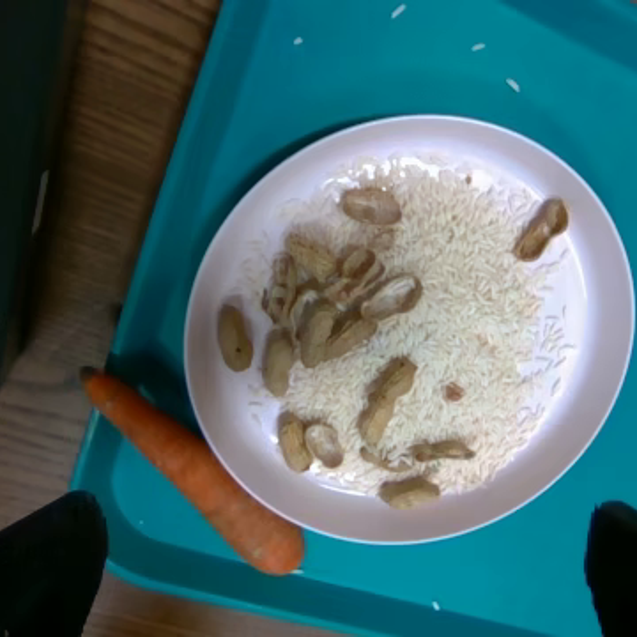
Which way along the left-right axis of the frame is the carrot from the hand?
Left.
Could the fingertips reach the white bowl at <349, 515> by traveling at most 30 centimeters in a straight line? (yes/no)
Yes.
